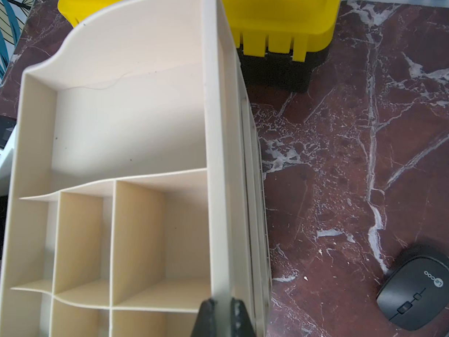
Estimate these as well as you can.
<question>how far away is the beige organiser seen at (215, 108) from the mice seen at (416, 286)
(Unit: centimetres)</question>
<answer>It's about 33.8 cm.</answer>
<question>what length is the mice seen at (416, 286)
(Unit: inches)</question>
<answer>Probably 4.0 in.</answer>
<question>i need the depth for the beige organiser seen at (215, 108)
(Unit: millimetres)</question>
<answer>The camera is 100 mm from the beige organiser seen at (215, 108).</answer>
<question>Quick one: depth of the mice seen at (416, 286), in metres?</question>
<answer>0.292 m or so.</answer>
